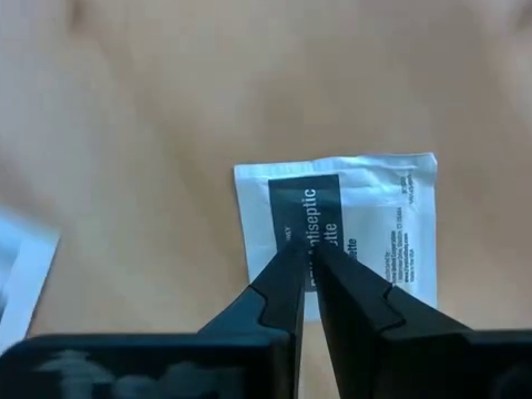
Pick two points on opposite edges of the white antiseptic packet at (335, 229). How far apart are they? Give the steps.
True size ≈ 5.0 cm
Endpoints: (243, 229), (435, 229)
Apparent size = 435 - 243 = 192 px
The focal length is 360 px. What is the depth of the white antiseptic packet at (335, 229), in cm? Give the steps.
Distance from the camera = focal length · true size / apparent size = 360 · 5.0 / 192 = 9.4 cm
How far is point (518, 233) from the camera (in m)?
0.094
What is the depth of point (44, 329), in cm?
10.1
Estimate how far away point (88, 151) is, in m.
0.088
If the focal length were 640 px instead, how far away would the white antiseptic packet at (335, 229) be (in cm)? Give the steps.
Distance from the camera = focal length · true size / apparent size = 640 · 5.0 / 192 = 16.7 cm
